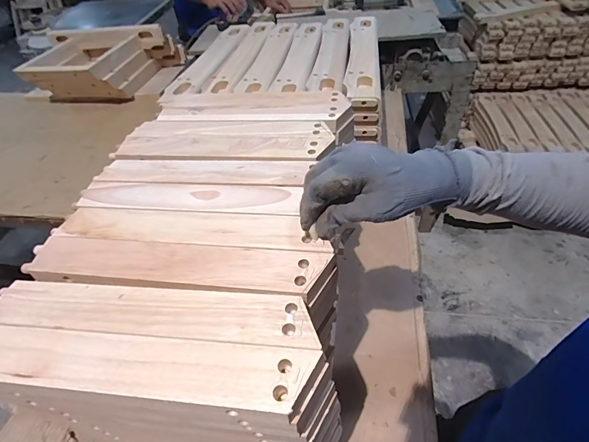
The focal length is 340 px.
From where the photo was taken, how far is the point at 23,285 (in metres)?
0.312

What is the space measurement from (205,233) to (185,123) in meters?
0.229

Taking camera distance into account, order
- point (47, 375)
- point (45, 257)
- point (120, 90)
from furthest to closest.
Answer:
1. point (120, 90)
2. point (45, 257)
3. point (47, 375)

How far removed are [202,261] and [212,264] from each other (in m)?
0.010

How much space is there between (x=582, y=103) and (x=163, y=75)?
181.5 cm

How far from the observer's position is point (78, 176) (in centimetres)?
89.3

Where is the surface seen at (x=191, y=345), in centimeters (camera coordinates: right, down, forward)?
(-7.8, 9.4, 25.5)

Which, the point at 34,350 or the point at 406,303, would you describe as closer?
the point at 34,350

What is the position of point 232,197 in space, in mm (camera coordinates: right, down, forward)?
(-68, -26, 371)

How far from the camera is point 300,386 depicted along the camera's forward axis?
0.744 feet

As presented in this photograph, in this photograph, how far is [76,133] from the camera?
1058 mm

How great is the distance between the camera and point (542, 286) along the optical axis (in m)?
1.392

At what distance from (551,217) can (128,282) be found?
38.9 cm

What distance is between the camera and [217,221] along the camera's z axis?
1.132 ft

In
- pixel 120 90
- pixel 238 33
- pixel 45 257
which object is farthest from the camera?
pixel 120 90

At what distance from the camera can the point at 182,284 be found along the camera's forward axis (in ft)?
0.971

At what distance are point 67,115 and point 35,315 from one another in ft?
3.779

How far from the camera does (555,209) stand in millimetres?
304

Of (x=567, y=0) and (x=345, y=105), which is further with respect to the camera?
(x=567, y=0)

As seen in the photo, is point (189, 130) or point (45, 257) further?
point (189, 130)

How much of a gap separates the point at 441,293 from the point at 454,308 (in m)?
0.080

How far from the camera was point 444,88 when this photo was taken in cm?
114.1

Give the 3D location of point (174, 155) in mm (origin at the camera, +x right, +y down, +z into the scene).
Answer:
(-155, -85, 436)
